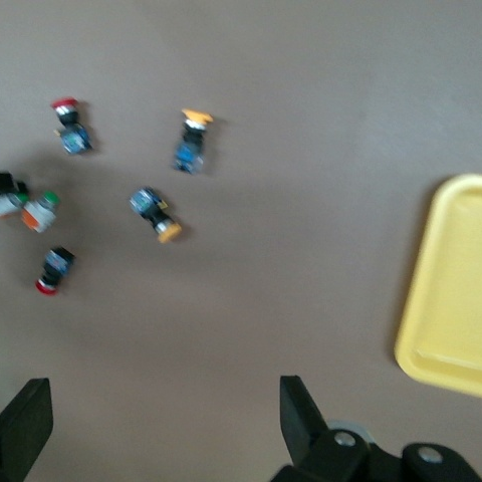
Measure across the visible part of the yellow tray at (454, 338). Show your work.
Physical size ≈ 26.5 cm
Edges: (453, 178), (453, 389)
Size in pixels = 389 - 178 = 211 px
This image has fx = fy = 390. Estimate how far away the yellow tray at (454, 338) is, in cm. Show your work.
Distance from the camera = focal length × physical size / size in pixels = 390 × 26.5 / 211 = 49.0 cm
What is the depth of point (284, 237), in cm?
54.3
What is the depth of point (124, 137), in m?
0.586
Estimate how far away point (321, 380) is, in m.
0.568
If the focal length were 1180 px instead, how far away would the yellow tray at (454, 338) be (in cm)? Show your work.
Distance from the camera = focal length × physical size / size in pixels = 1180 × 26.5 / 211 = 148.2 cm
